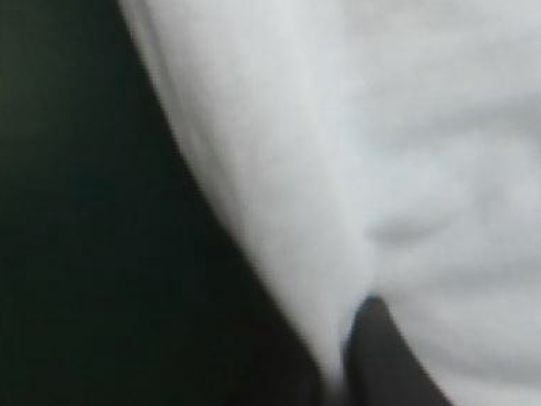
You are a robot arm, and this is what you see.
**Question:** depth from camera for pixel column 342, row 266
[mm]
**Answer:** roughly 113 mm

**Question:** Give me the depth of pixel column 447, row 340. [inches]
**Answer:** roughly 4.7 in

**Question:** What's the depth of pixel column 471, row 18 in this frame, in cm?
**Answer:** roughly 10.4 cm

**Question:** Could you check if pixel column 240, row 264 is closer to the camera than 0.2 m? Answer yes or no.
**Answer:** yes

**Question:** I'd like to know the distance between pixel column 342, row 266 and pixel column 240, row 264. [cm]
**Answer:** roughly 1.7 cm

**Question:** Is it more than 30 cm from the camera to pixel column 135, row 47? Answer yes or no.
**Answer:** no

